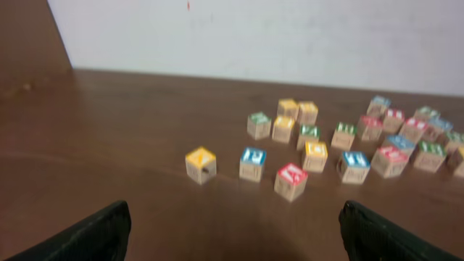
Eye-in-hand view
If crop_x is updated from the green block seen at (431,148)'s center x to the yellow block seen at (200,156)'s center x, does the crop move toward the left or right?
left

Hit the green block seen at (431,148) from its right side, as seen in the image: would it move toward the picture's middle?
yes

Is the yellow block seen at (200,156) in the direction the gripper goes when it moves right in the camera image?
no

